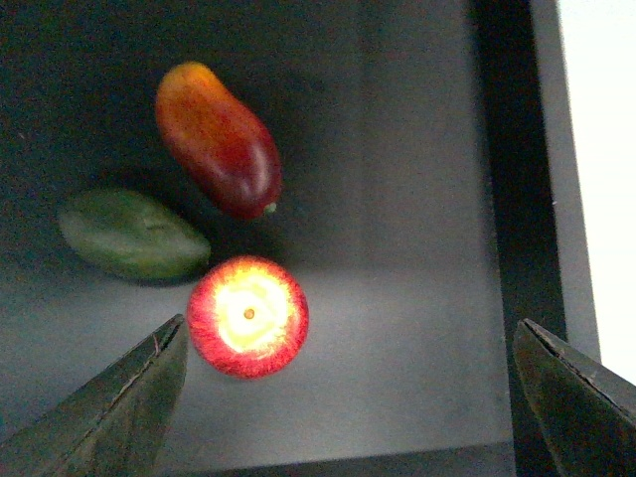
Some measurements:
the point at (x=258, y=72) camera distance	0.327 m.
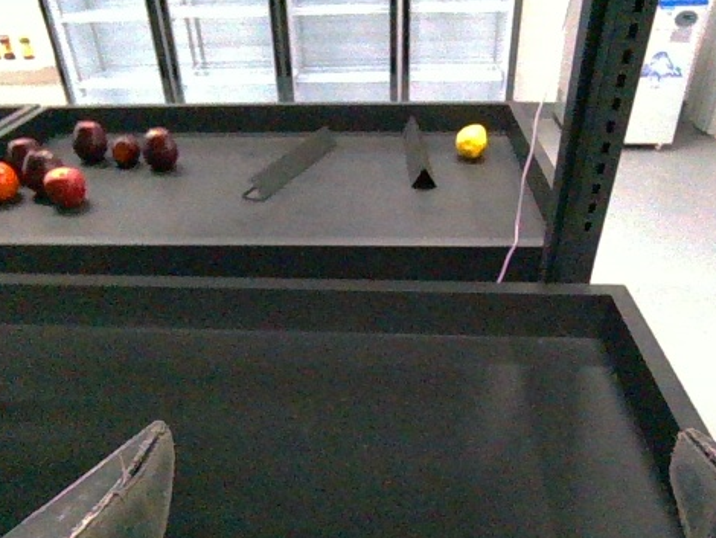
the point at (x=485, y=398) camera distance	0.707 m.
